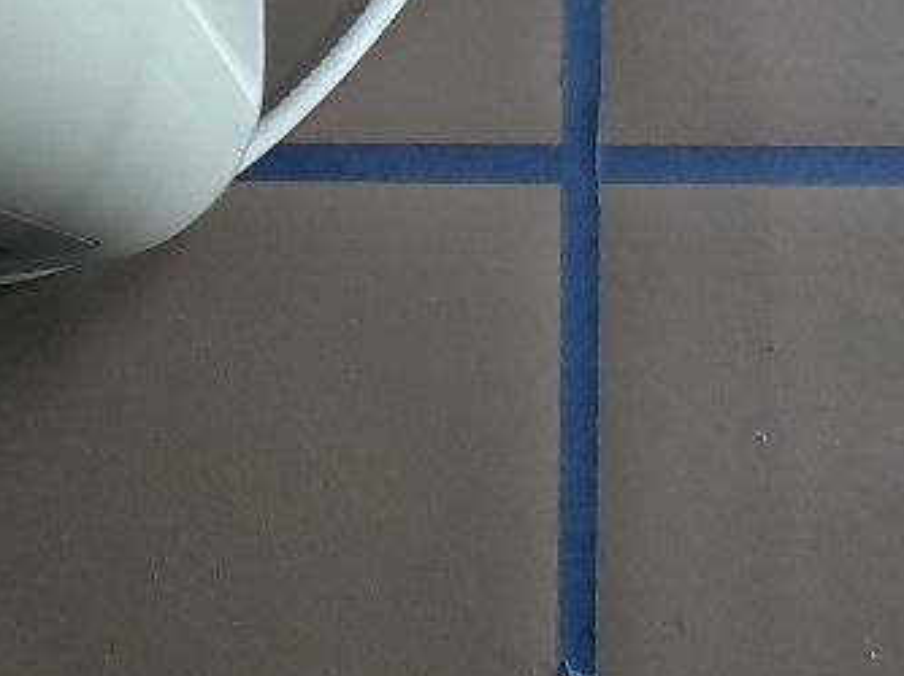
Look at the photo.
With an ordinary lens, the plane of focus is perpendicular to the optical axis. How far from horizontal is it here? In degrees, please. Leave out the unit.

1

